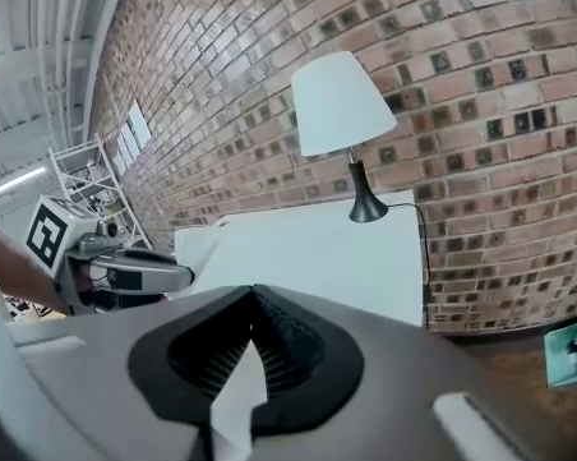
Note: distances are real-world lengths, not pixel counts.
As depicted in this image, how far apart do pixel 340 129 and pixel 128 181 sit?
213.5 cm

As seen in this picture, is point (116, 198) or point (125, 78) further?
point (116, 198)

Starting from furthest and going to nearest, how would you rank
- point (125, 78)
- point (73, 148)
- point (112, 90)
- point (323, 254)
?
point (73, 148) > point (112, 90) > point (125, 78) > point (323, 254)

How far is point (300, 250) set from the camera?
456mm

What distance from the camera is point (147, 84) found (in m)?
0.69

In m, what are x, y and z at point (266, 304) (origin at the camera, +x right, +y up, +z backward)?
(-0.010, -0.037, -0.096)

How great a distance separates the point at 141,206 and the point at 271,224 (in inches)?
69.28

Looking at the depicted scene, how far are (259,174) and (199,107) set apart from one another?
0.40 m

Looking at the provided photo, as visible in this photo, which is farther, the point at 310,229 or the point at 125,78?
the point at 125,78

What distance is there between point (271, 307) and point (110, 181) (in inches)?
104.55

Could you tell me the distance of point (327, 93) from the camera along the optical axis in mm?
291

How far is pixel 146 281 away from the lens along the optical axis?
0.16 meters

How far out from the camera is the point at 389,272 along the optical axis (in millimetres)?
305

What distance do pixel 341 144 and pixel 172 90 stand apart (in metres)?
0.86

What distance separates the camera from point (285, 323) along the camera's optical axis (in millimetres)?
84

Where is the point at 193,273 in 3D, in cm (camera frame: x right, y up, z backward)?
(-9.7, -4.9, -18.7)

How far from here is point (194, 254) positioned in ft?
0.61

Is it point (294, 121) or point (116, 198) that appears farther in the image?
point (116, 198)

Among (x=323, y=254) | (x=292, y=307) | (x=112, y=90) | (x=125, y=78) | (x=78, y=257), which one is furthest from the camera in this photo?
(x=112, y=90)

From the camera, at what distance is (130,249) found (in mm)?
188

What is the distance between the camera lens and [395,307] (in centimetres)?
25.2

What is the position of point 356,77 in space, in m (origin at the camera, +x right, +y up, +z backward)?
(0.136, 0.266, -0.278)

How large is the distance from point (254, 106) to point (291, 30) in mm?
265
